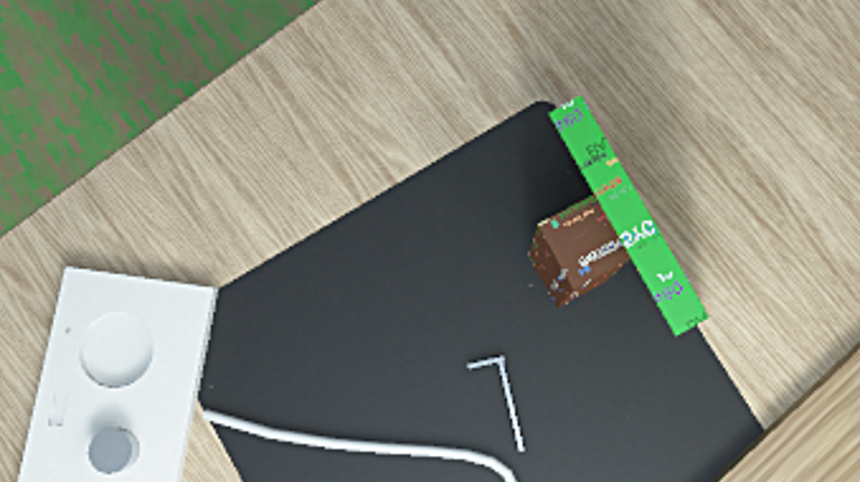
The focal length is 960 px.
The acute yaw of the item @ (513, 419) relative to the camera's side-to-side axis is 77°.
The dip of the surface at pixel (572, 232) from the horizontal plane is 0°.
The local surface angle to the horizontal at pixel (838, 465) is 0°.
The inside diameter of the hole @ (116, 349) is 5 centimeters.
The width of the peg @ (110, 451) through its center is 3 centimeters.
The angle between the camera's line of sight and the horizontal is 81°.
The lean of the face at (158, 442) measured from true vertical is 90°.
